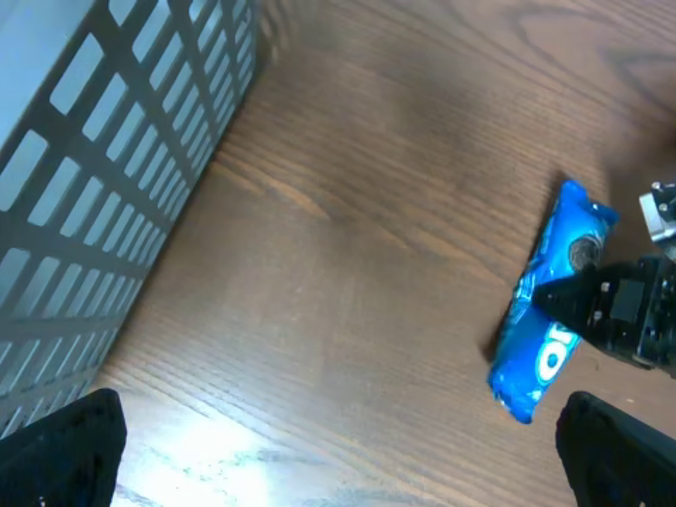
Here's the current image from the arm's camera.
80 cm — is pixel (454, 445) closer than that to the camera?
Answer:
yes
pixel (635, 173) or pixel (673, 251) nearer to camera
Answer:
pixel (673, 251)
Report the depth value at pixel (633, 427). Use centimetres.
Answer:
7.6 cm
distance pixel (454, 445) and pixel (254, 349)
Use centimetres.
Answer:
17.7 cm
Tell me the distance from the camera to pixel (435, 180). Use centimetres.
Answer:
39.5 cm
Can you tell how far pixel (334, 475) is from the camera, in centimetres?
Answer:
35.1 cm
